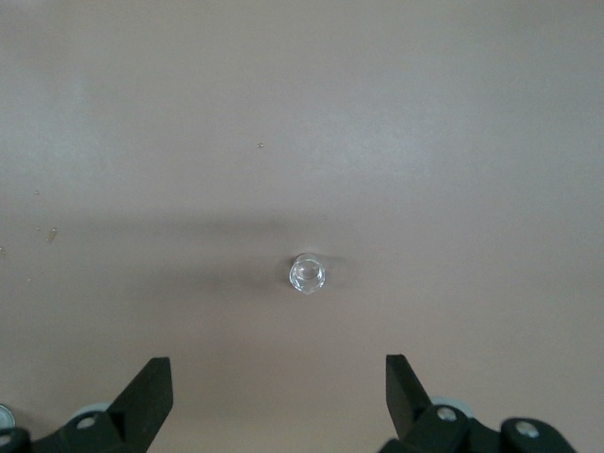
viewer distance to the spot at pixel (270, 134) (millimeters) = 558
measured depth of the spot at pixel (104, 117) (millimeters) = 561
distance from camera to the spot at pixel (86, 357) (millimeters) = 616
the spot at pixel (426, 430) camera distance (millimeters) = 101
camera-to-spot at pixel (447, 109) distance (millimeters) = 546
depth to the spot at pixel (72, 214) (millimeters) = 583
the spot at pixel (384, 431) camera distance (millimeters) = 621
